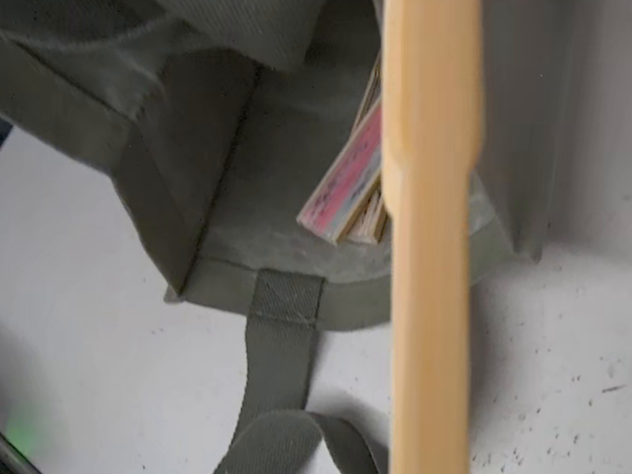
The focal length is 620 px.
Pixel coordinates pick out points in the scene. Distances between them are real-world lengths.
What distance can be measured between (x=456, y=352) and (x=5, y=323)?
1.800 ft

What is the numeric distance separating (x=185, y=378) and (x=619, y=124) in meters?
0.30

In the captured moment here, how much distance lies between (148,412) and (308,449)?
0.14 meters

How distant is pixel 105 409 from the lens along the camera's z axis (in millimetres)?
445

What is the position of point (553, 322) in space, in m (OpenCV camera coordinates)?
(0.121, 0.040, 0.301)

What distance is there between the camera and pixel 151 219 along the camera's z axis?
1.137 ft

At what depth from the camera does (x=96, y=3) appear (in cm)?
25.9

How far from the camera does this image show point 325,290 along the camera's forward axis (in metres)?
0.38

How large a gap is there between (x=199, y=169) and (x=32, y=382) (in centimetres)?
22.4

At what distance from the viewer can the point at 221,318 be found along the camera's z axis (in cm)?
42.4

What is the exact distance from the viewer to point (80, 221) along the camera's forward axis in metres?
0.55

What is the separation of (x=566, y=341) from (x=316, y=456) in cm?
14.9

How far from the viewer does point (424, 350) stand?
0.07m

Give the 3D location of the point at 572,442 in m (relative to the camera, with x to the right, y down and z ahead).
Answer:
(0.121, 0.090, 0.270)

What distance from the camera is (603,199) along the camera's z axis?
31.6cm

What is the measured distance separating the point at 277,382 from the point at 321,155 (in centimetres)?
14.4

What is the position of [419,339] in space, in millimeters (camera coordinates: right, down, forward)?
(12, 11, 68)

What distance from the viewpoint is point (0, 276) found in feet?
1.90
